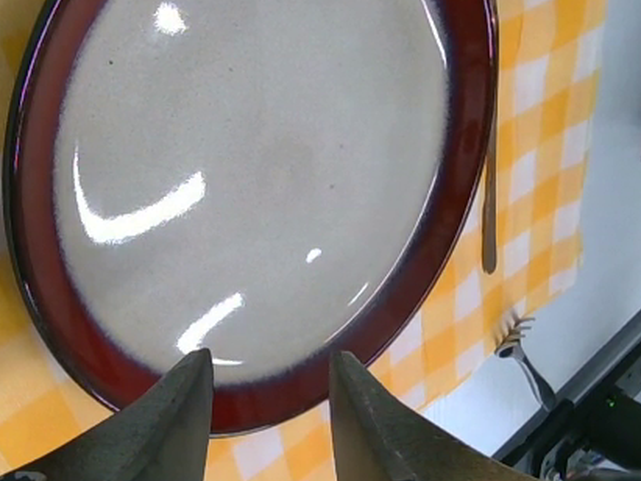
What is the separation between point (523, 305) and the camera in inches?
16.14

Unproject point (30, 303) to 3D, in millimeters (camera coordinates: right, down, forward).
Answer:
(-78, 17, 158)

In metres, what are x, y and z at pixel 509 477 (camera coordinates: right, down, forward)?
(0.023, 0.029, 0.074)

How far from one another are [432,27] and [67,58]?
0.147 meters

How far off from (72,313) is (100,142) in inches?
1.98

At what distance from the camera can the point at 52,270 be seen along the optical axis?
0.167 m

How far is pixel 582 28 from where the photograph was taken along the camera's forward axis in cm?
34.0

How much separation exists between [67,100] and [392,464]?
0.429ft

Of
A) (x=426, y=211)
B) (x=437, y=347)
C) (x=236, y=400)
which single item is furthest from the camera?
(x=437, y=347)

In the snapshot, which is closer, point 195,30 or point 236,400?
point 195,30

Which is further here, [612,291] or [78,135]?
[612,291]

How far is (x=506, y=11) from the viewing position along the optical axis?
29.0 centimetres

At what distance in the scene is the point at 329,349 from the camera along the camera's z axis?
0.885ft

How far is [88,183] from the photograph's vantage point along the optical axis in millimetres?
172

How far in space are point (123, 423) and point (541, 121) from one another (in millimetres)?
307

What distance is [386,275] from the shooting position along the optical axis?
0.282 metres

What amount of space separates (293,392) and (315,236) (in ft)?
0.218

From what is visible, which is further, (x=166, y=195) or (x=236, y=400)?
(x=236, y=400)

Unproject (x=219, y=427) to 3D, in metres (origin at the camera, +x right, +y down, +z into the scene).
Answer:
(-0.038, 0.071, 0.226)

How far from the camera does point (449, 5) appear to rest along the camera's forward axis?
0.802ft

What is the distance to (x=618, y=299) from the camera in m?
0.542

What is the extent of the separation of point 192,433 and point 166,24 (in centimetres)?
11.6

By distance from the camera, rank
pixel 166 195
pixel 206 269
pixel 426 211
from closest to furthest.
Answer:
pixel 166 195 < pixel 206 269 < pixel 426 211
